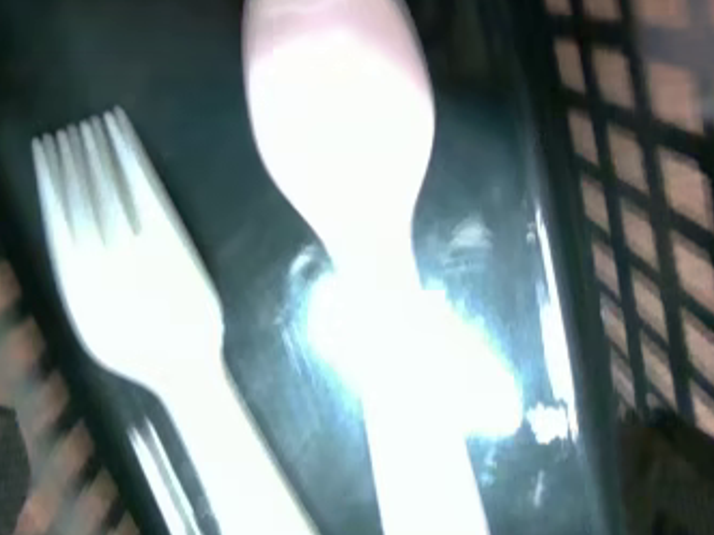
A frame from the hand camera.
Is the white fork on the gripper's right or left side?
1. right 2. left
2

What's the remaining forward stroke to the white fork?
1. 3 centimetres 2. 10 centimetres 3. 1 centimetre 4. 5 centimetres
4

